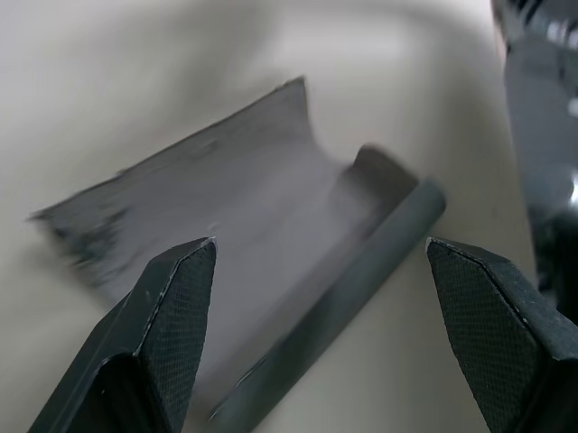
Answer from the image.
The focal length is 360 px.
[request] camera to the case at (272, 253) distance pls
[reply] 172 mm.
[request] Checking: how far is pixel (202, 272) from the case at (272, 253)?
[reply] 82 mm.
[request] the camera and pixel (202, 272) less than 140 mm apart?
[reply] Yes.
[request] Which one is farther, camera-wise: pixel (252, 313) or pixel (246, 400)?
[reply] Pixel (252, 313).
